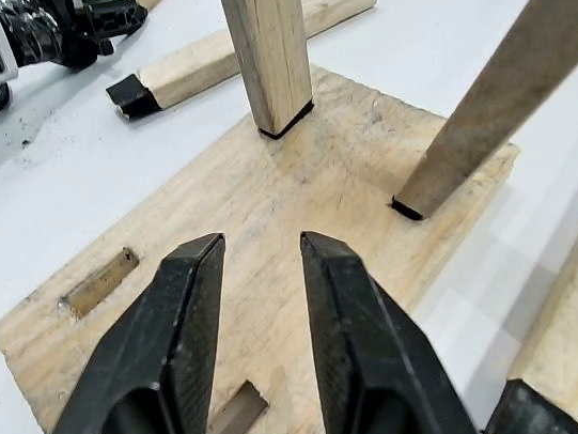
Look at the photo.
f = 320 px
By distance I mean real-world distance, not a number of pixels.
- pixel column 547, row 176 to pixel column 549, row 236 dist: 4.0 centimetres
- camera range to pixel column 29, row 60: 25.4 centimetres
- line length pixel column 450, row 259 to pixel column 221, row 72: 21.2 centimetres
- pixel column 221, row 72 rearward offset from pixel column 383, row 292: 18.9 centimetres
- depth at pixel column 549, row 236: 17.7 centimetres
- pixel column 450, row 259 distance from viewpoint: 17.5 centimetres
